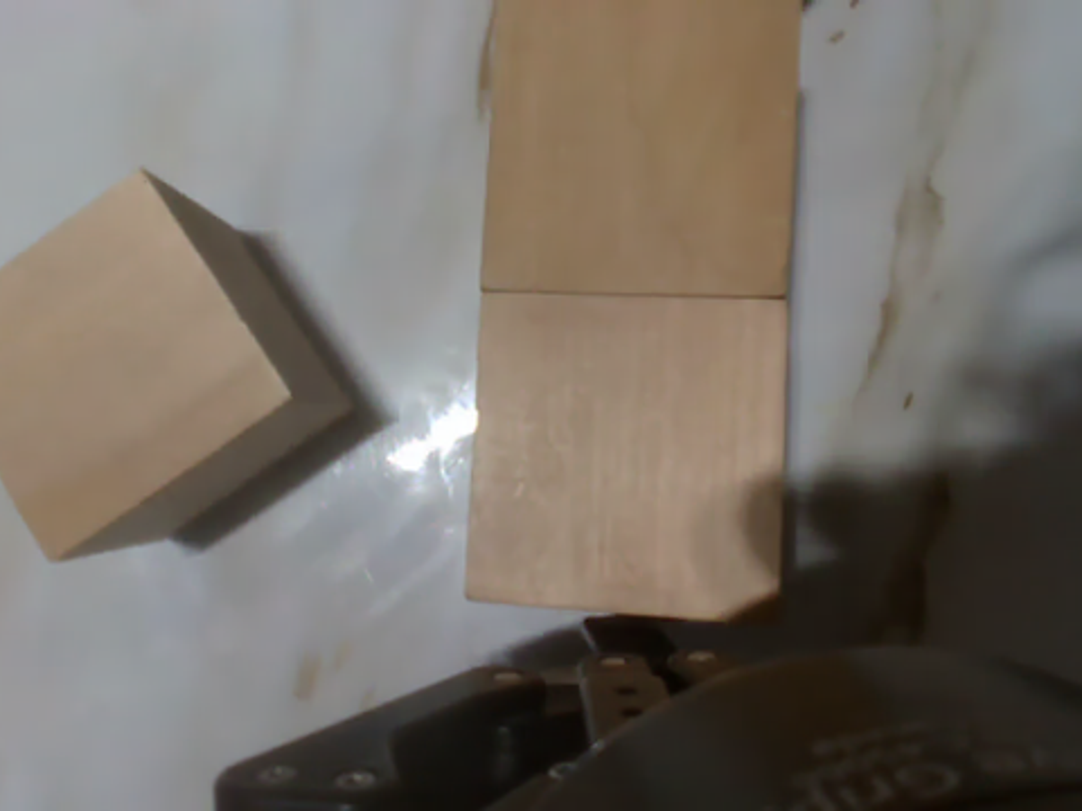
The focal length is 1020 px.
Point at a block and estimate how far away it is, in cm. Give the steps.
Pixel: (643, 86)
Endpoints: (493, 142), (795, 149)
Apparent size = √((795 - 493)² + (149 - 142)²) = 302 px
Actual size ≈ 5.7 cm
Depth = focal length · actual size / apparent size = 1020 · 5.7 / 302 = 19.3 cm
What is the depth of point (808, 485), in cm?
24.3
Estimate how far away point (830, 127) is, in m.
0.25
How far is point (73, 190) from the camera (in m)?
0.28
